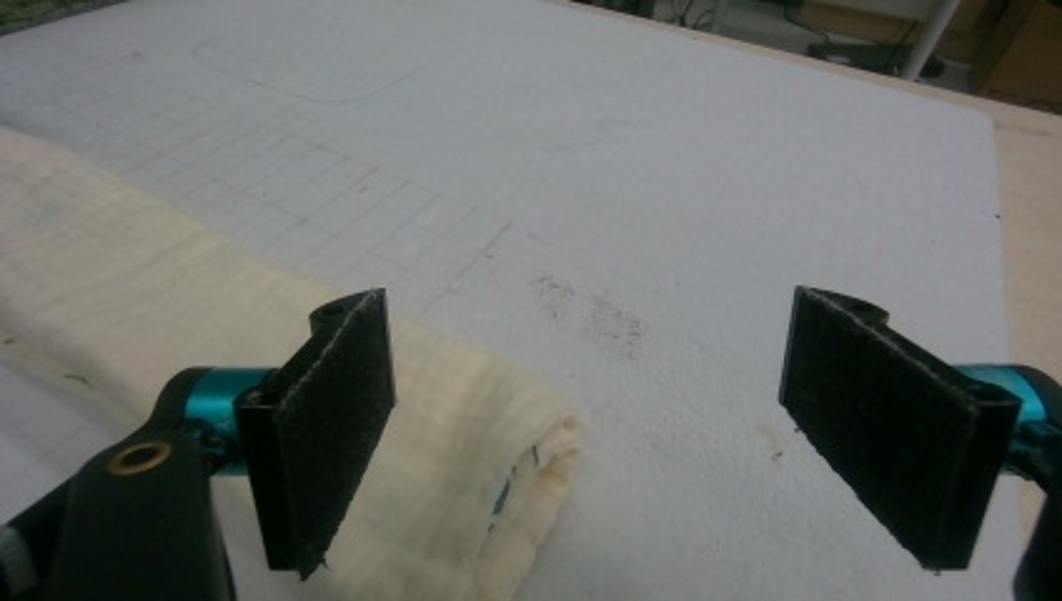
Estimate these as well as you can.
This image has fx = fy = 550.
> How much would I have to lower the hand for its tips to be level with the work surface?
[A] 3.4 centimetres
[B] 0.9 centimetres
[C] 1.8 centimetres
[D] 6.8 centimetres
D
